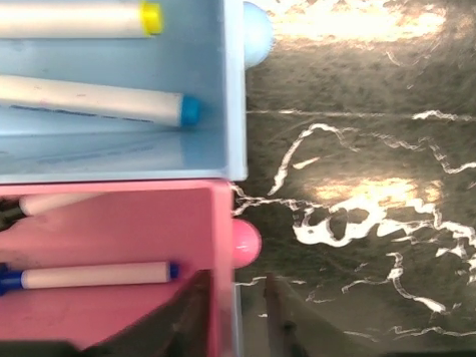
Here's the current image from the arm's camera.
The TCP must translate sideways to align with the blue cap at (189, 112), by 20 millimeters left.
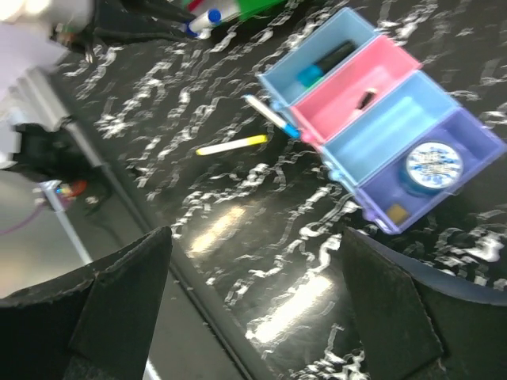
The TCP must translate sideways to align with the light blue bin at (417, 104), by 249 millimeters right.
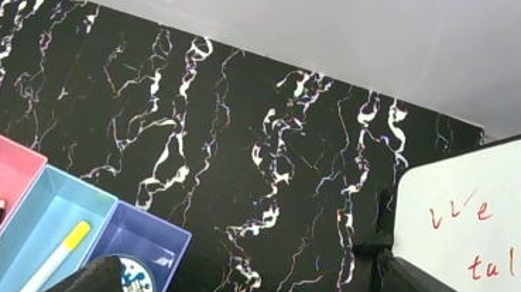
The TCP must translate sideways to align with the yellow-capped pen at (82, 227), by 165 millimeters left.
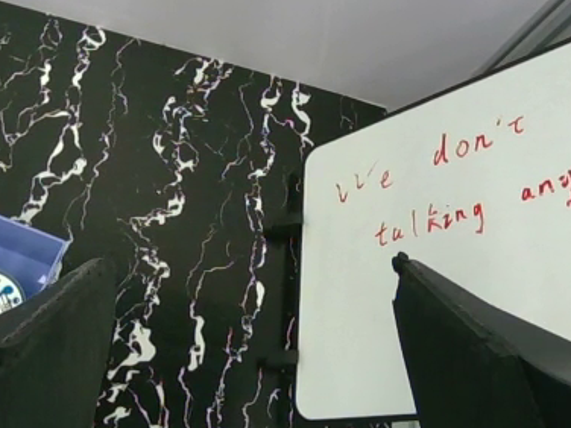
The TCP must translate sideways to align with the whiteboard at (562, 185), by 237 millimeters right.
